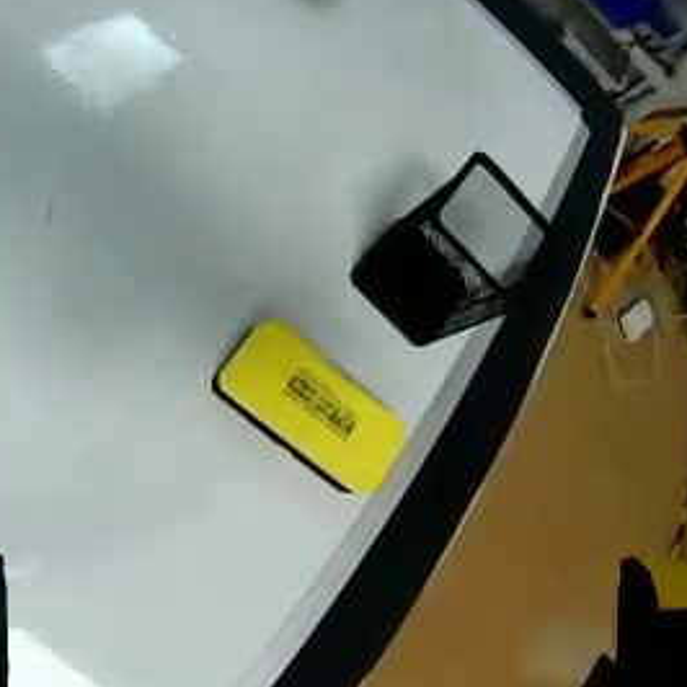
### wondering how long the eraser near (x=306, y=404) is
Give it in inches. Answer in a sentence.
In real life, the eraser near (x=306, y=404) is about 4.4 inches long.

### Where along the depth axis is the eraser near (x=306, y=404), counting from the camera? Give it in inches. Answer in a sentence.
The scene depth at the eraser near (x=306, y=404) is 11.7 inches.

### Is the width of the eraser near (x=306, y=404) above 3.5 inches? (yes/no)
No.

